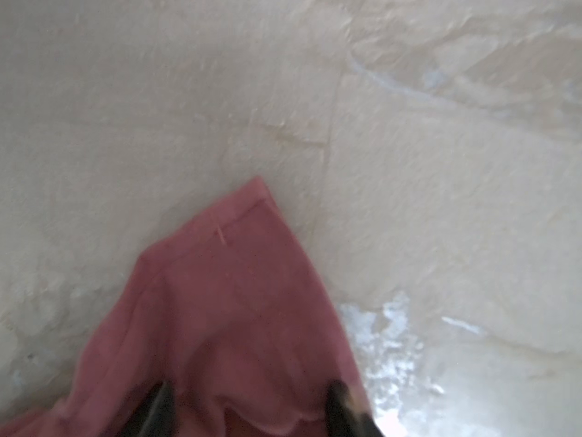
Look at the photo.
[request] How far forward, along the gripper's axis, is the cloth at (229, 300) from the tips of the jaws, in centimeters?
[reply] Approx. 1.0 centimeters
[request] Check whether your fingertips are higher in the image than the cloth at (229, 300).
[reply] No
